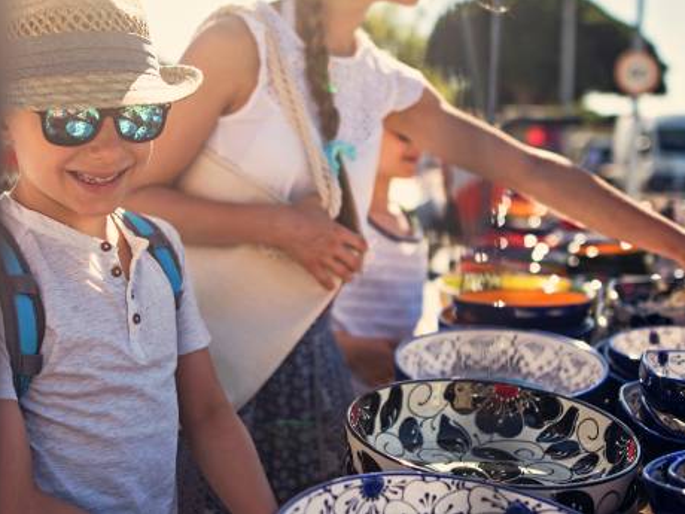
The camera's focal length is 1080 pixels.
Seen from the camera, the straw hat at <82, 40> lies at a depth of 1.20 m.
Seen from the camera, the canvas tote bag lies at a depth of 1.60 m.
